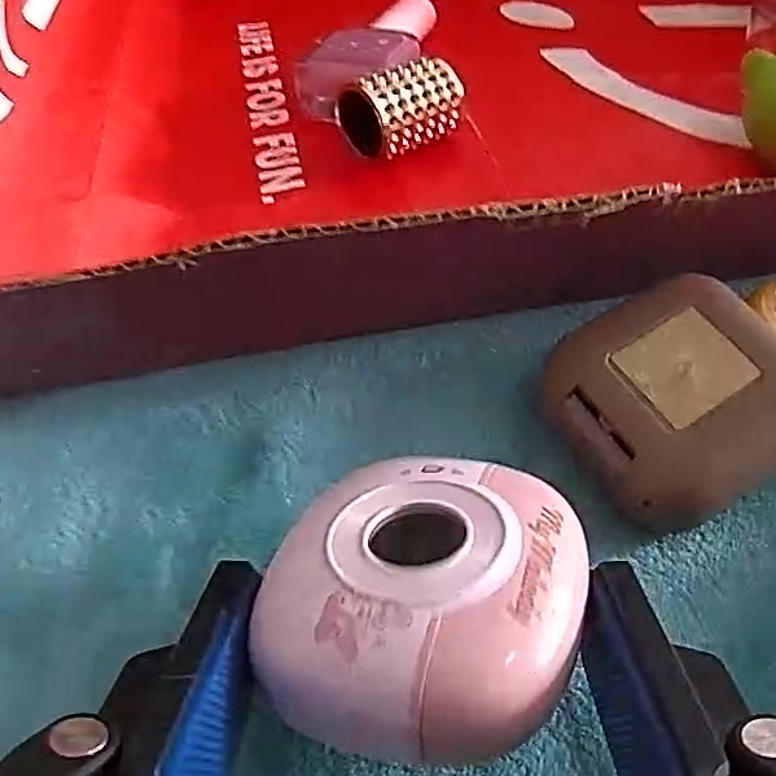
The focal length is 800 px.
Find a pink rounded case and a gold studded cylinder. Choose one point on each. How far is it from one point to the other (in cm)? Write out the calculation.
Pink rounded case: pixel (422, 606), depth ≈ 9.9 cm
Gold studded cylinder: pixel (394, 110), depth ≈ 21.3 cm
Difference in the image plane ≈ 10.3 cm
Depth difference = 21.3 - 9.9 = 11.4 cm
Distance = √(difference in the image plane² + depth difference²) = √(10.3² + 11.4²) = 15.4 cm
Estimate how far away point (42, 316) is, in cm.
14.7
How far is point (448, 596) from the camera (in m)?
0.100
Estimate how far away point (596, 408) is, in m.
0.151
